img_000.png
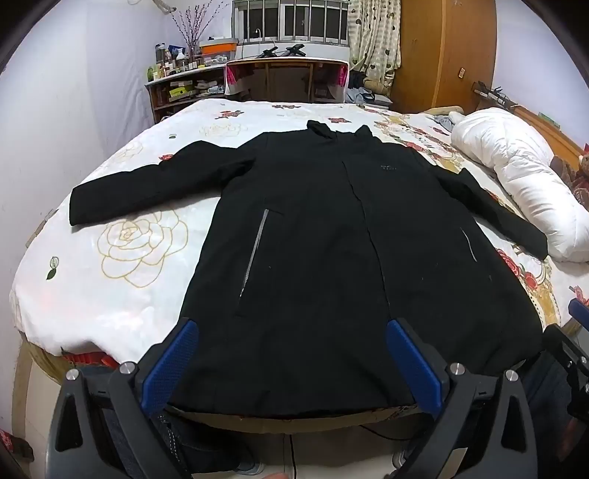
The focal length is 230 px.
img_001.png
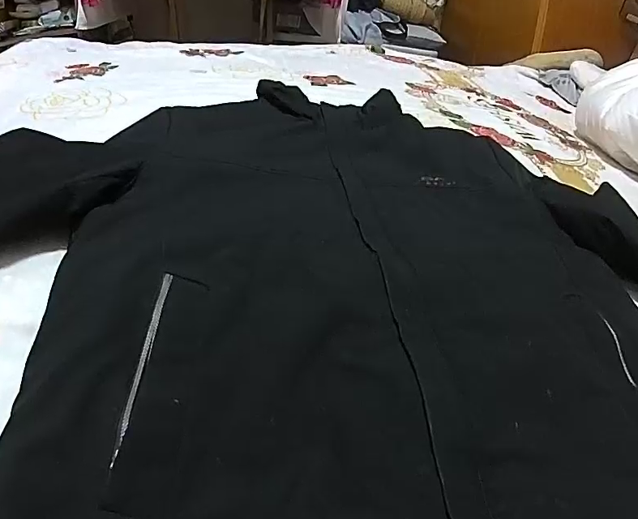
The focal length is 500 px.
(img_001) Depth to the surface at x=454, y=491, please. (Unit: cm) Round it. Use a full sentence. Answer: The surface at x=454, y=491 lies at roughly 21 centimeters from the camera.
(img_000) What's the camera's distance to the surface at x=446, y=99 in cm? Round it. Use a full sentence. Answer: The range from the camera to the surface at x=446, y=99 is 108 centimeters.
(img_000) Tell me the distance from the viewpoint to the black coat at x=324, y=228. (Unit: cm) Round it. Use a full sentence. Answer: The camera is separated from the black coat at x=324, y=228 by 28 centimeters.
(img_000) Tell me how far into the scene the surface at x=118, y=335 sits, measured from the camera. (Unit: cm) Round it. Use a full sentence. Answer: The surface at x=118, y=335 is at a depth of 20 centimeters.
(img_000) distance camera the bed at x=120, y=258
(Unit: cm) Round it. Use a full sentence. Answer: Seen from the camera, the bed at x=120, y=258 lies at a depth of 28 centimeters.
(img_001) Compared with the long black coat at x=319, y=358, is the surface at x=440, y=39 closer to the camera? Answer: nope
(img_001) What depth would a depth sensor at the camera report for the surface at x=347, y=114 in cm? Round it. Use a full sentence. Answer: The depth of the surface at x=347, y=114 is 61 centimeters.
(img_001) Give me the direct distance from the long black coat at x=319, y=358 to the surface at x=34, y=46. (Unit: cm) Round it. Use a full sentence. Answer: The segment joining the long black coat at x=319, y=358 and the surface at x=34, y=46 has a length of 126 centimeters.
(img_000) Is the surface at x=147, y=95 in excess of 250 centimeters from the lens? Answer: nope
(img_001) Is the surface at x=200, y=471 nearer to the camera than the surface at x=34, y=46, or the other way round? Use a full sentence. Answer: Between the surface at x=34, y=46 and the surface at x=200, y=471, the lens is nearest to the surface at x=200, y=471.
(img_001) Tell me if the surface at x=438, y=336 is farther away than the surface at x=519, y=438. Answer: yep
